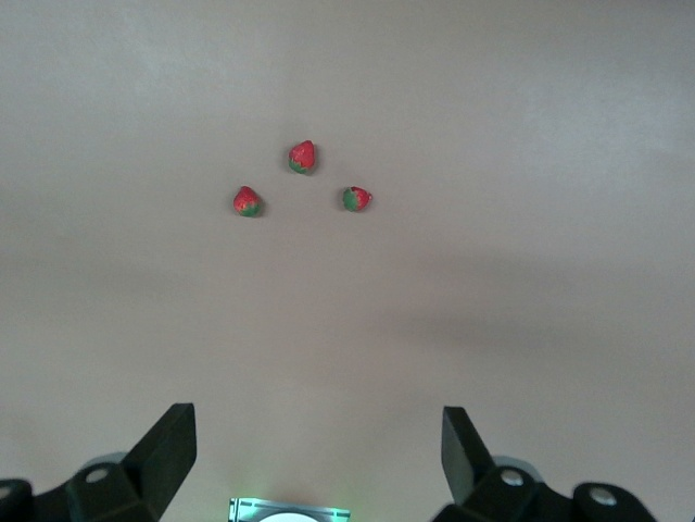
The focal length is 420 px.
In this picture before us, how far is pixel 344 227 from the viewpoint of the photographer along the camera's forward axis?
55.6cm

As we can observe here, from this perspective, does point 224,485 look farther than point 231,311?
Yes

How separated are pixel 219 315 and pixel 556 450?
559mm

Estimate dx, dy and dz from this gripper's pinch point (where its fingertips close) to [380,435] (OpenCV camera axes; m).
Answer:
(0.057, 0.205, 0.480)

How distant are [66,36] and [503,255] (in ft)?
1.957

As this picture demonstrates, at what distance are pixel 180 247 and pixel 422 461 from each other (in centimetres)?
48.7

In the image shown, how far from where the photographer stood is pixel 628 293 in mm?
585

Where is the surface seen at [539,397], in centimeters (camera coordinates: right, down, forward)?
(28.5, 20.3, 63.0)

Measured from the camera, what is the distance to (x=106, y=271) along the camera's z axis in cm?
56.1

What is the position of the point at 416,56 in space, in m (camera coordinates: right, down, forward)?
(0.078, -0.244, 0.494)

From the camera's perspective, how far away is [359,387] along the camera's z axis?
0.620 meters

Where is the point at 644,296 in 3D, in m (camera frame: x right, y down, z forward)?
(0.415, 0.047, 0.587)

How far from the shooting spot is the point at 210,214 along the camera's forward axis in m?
0.545

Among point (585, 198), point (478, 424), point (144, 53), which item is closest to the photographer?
point (144, 53)

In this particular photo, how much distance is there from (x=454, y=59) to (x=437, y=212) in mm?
184

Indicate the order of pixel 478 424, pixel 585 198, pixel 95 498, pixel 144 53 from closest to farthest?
1. pixel 95 498
2. pixel 144 53
3. pixel 585 198
4. pixel 478 424

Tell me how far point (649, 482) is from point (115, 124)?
0.956 m

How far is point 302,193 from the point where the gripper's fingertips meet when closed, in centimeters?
40.9

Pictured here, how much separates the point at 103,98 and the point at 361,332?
1.443 feet

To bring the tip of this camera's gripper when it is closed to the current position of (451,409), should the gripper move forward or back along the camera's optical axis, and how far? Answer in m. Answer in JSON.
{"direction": "back", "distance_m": 0.018}

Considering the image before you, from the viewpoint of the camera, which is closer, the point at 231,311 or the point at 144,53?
the point at 144,53

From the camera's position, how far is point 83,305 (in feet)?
1.884

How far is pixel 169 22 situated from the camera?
1.572 feet

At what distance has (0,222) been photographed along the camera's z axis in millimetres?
540

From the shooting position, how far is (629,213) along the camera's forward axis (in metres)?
0.552

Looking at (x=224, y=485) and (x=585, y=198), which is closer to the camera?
(x=585, y=198)

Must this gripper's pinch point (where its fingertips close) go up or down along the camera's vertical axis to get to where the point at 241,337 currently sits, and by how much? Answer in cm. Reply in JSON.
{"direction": "down", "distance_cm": 4.6}
